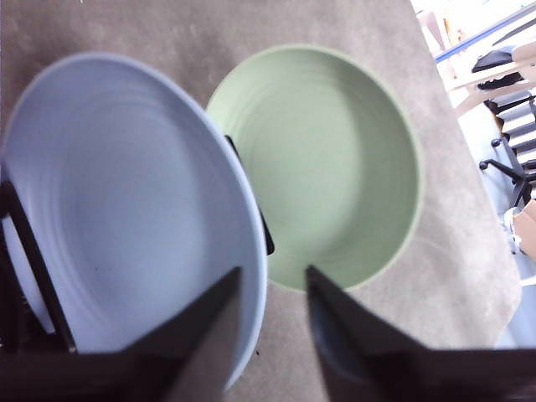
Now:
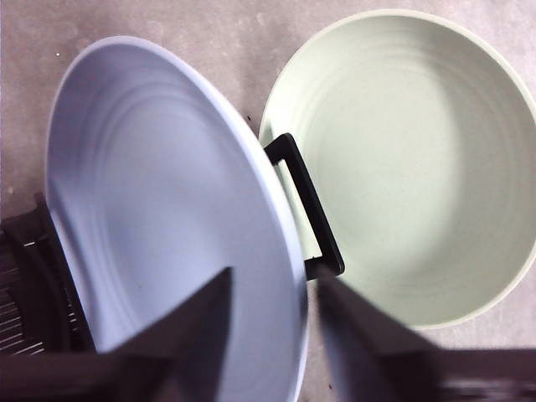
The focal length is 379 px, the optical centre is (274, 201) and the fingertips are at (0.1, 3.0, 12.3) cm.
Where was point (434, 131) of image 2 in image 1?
[343, 140]
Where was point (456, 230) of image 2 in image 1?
[359, 216]
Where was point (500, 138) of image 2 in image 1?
[389, 148]
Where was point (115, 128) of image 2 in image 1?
[84, 125]
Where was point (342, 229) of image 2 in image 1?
[270, 216]
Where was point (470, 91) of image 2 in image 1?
[368, 112]
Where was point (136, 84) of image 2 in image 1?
[111, 90]
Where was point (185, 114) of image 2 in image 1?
[159, 119]
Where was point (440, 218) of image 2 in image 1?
[347, 207]
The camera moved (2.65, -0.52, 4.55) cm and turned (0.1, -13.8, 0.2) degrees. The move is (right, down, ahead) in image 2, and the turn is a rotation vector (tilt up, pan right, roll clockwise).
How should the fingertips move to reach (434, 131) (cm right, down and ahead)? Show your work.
In image 1: (343, 140)
Lens distortion: small
Without the rotation = (343, 140) rotated by (-0.1, 13.8, -0.2) degrees = (443, 136)
Disparity in x = 443 - 434 = 9 px, too small to triangulate
Depth ≈ 23.3 cm
Right of the camera = (x - centre x) × depth / focal length = (434 - 274) × 23.3 / 379 = 9.8 cm
Down from the camera = (y - centre y) × depth / focal length = (131 - 201) × 23.3 / 379 = -4.3 cm
Offset = (right, down, depth) - fingertips = (9.8, -4.3, 23.3) - (0.1, 3.0, 12.3) = (9.7, -7.3, 11.0) cm
Between the fingers? no
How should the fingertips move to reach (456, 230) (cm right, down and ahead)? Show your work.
In image 1: (359, 216)
Lens distortion: small, but the point shifts too little to triangulate reliably
Depth ≈ 23.3 cm
Right of the camera = (x - centre x) × depth / focal length = (456 - 274) × 23.3 / 379 = 11.2 cm
Down from the camera = (y - centre y) × depth / focal length = (230 - 201) × 23.3 / 379 = 1.8 cm
Offset = (right, down, depth) - fingertips = (11.2, 1.8, 23.3) - (0.1, 3.0, 12.3) = (11.1, -1.2, 11.0) cm
Between the fingers? no
